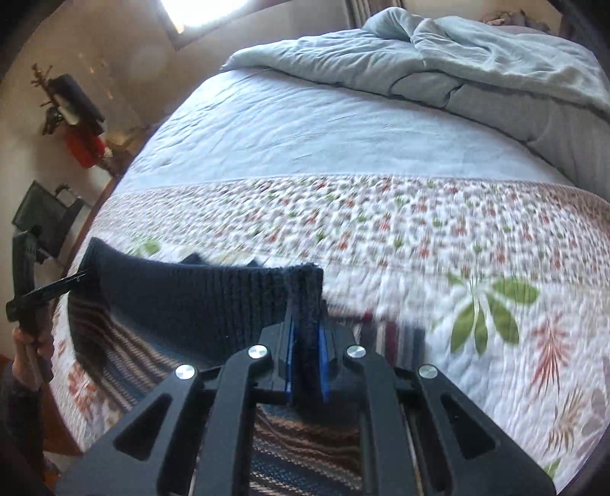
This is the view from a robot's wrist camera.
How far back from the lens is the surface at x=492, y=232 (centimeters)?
23.5 centimeters

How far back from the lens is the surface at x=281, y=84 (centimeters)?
67.3 centimeters

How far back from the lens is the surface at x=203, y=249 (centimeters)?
37.5 centimeters

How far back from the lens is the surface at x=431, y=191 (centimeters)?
29.9 centimeters

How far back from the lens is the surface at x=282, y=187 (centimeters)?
39.6 centimeters

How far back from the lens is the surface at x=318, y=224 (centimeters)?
33.3 centimeters

